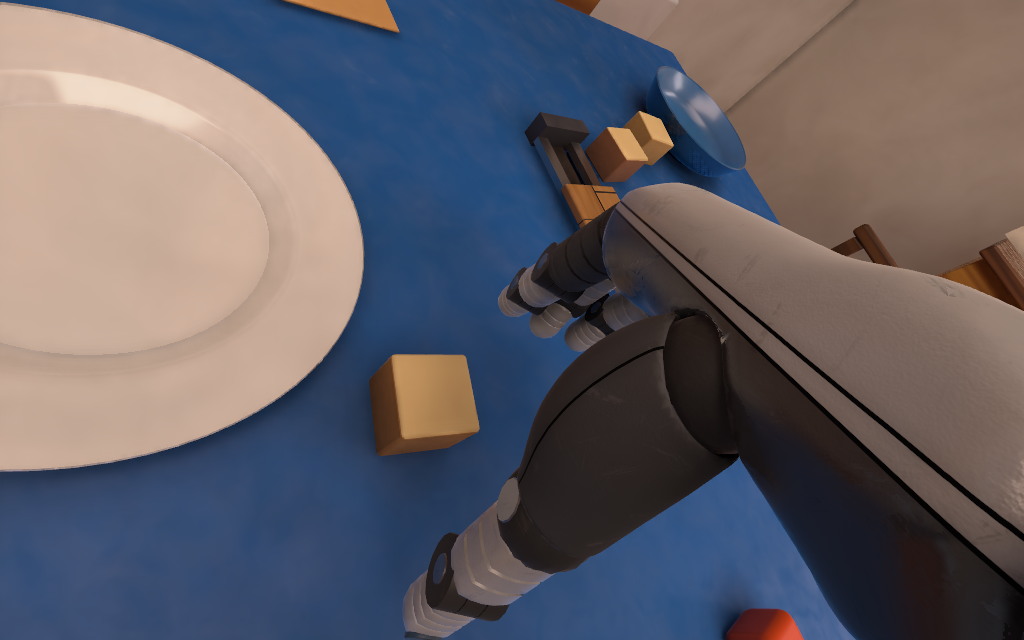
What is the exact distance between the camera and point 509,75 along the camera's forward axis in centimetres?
59.2

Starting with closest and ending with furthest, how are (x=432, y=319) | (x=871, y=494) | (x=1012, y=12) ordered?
(x=871, y=494) → (x=432, y=319) → (x=1012, y=12)

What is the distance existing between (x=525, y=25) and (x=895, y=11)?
312.9 centimetres

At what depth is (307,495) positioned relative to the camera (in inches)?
10.32

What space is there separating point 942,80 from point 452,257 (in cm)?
338.3

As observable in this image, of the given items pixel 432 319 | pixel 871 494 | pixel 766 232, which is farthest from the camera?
pixel 432 319

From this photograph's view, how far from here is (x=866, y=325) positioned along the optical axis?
0.075 metres

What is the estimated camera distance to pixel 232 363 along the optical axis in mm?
255

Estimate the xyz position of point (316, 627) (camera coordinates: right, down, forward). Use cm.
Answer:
(-9.9, 15.6, 23.8)

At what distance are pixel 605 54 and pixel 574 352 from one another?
2.033 feet

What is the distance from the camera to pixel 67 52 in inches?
11.01

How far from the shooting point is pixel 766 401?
0.081m

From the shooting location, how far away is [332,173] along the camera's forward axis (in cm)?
34.6

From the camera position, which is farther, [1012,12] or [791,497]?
[1012,12]

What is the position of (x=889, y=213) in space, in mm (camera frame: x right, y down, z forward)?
(2213, -624, 2747)

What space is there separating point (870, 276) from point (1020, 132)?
345.7 cm

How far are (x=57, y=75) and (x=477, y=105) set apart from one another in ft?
1.152

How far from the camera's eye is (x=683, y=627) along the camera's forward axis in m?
0.365

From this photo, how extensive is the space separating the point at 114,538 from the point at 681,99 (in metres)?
0.917

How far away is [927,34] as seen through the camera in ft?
8.270

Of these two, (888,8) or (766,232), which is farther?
(888,8)

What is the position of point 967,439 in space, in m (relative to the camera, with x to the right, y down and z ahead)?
(0.058, 0.015, 0.060)

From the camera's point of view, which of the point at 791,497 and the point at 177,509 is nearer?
the point at 791,497
